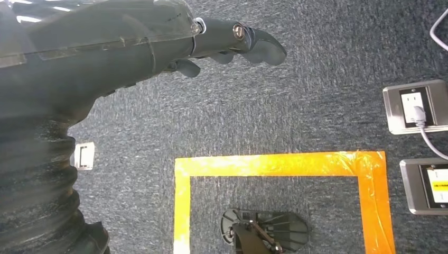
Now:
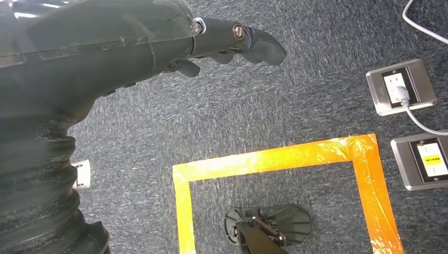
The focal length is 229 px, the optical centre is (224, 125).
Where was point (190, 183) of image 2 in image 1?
[192, 178]
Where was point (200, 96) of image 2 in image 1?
[210, 92]
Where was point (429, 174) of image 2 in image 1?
[436, 200]
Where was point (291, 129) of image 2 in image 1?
[299, 137]
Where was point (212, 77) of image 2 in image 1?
[224, 74]
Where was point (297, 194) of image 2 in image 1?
[297, 202]
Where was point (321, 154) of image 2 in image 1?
[326, 166]
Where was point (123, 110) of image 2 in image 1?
[132, 97]
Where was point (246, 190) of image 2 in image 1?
[247, 192]
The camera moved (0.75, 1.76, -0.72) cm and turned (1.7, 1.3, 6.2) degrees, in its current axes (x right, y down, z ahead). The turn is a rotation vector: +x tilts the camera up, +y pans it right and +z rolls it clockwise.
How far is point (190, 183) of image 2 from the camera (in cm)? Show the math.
Same point in image 1: (192, 178)
Lens distortion: small
Corrected for the turn = (192, 178) rotated by (-1.7, -1.3, -6.2) degrees = (193, 189)
Parallax in y = 189 − 183 = 6 px, too small to triangulate
Depth by eye ≈ 75.9 cm
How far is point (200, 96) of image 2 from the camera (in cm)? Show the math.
Same point in image 1: (210, 92)
Lens distortion: small
Corrected for the turn = (210, 92) rotated by (-1.7, -1.3, -6.2) degrees = (202, 101)
Parallax in y = 101 − 96 = 5 px, too small to triangulate
Depth by eye ≈ 78.4 cm
